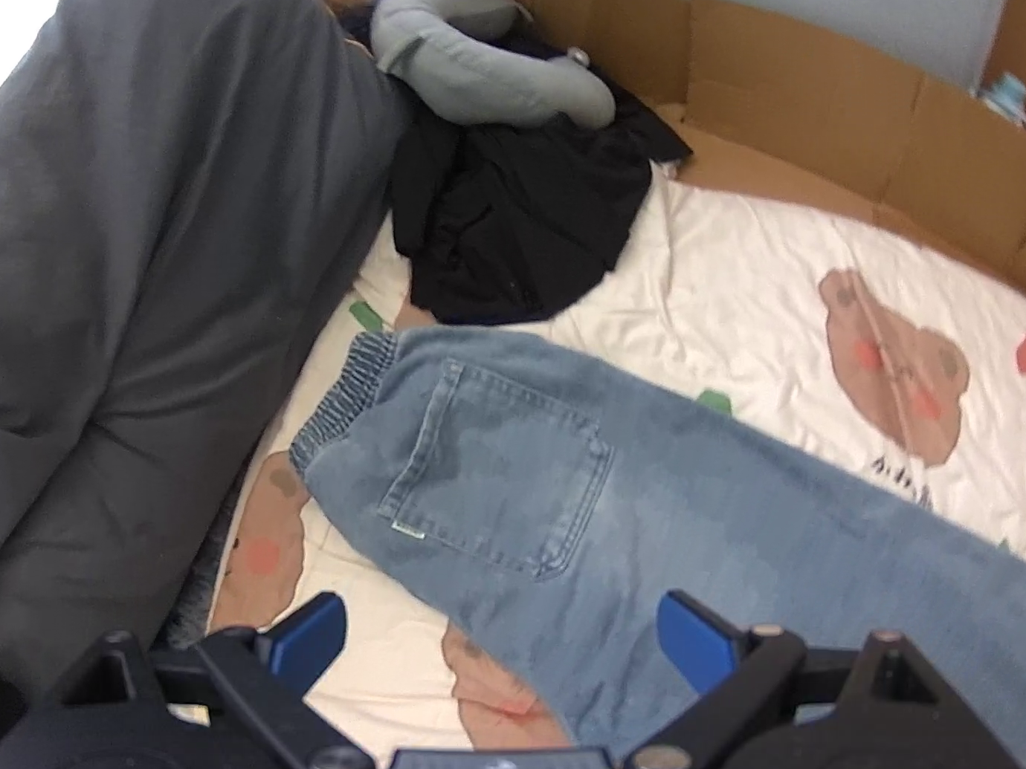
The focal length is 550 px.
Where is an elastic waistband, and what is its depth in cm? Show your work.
Location: (371, 353)
Edges: (301, 476), (386, 333)
Span in the image = sqrt((386 - 301)^2 + (476 - 333)^2) = 166 px
Actual span ≈ 15.8 cm
Distance = focal length * actual span / span in the image = 550 * 15.8 / 166 = 52.3 cm
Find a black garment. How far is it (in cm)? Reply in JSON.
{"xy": [511, 222], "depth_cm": 52.4}
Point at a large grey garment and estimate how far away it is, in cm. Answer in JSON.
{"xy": [160, 212], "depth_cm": 36.6}
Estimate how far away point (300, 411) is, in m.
0.57
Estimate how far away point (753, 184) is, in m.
0.61
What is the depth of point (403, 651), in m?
0.47
